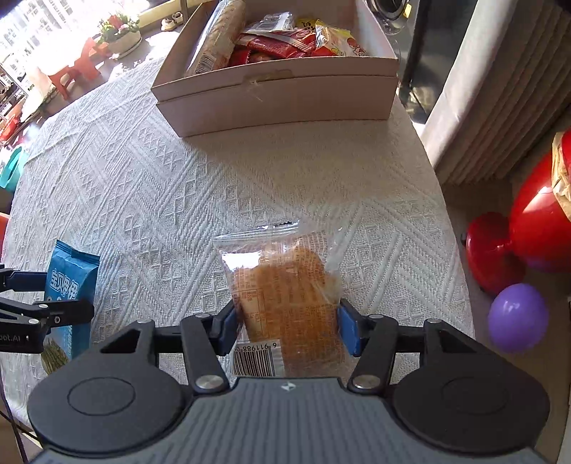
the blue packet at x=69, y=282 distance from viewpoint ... 14.7 cm
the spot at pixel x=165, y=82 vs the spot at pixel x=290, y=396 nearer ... the spot at pixel x=290, y=396
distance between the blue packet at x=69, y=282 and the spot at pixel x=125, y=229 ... 7.5 cm
